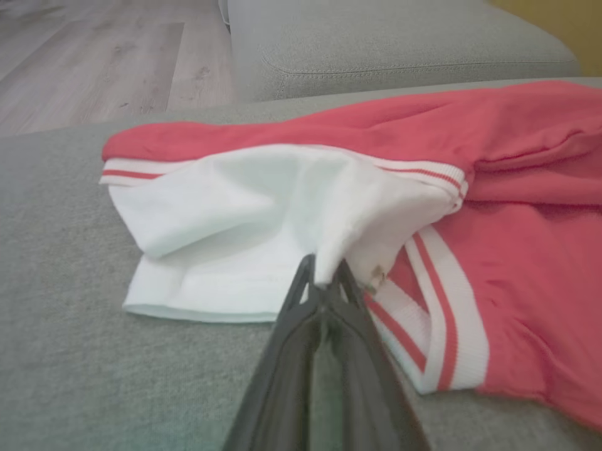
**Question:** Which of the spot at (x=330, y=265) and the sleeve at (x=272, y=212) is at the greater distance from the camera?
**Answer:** the sleeve at (x=272, y=212)

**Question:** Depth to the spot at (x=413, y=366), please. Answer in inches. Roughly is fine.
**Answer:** about 3 in

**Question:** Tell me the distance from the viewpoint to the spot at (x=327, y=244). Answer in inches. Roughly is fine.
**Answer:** about 4 in

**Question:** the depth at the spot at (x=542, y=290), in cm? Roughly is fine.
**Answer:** about 9 cm

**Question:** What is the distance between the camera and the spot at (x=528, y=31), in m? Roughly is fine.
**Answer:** about 0.48 m

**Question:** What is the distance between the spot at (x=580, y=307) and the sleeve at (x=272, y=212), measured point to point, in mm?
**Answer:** about 112 mm

